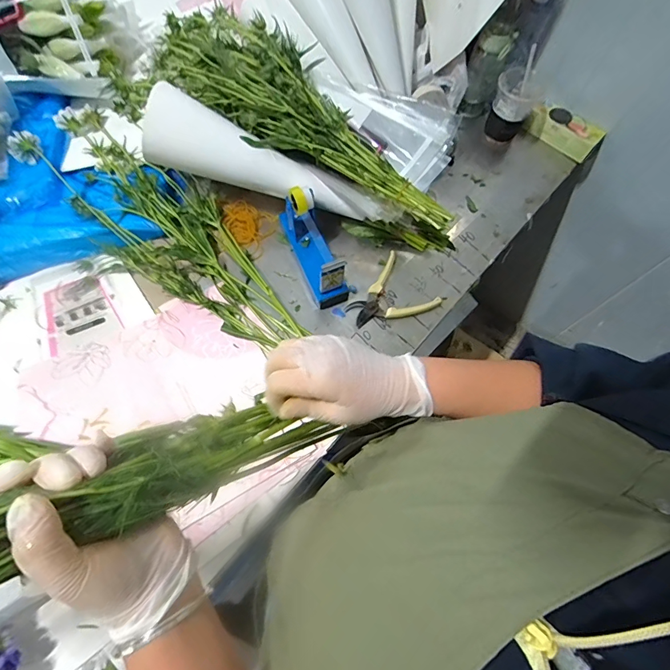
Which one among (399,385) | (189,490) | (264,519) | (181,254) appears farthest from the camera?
(181,254)

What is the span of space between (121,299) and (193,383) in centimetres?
21.0

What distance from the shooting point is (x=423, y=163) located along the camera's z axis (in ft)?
2.375

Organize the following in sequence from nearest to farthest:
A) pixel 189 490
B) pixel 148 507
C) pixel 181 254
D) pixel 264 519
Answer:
pixel 148 507
pixel 189 490
pixel 264 519
pixel 181 254

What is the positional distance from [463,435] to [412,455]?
42 millimetres

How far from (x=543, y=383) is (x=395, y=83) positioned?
638 millimetres

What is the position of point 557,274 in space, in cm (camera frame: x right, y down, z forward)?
(57.2, -15.7, 102.4)

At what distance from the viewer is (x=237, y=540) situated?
0.568 metres

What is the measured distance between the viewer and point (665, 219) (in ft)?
2.398

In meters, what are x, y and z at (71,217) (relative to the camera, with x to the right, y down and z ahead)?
(-0.464, -0.207, 0.700)

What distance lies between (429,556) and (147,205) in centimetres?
73.1

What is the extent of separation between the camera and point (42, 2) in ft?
2.347

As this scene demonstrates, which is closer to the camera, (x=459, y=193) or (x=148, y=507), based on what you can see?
(x=148, y=507)

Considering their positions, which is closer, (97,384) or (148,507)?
(148,507)

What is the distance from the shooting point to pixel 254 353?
66.8 centimetres

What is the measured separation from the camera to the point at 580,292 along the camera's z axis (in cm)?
100.2

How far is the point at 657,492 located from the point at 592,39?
984 millimetres

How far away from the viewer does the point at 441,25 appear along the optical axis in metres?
0.763

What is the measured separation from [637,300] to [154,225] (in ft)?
3.404

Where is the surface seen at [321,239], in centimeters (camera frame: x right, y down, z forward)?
(-2.4, -17.0, 70.5)

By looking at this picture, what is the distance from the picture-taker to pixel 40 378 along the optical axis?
0.625m

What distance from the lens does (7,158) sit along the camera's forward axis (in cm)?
73.9

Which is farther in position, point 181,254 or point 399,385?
point 181,254
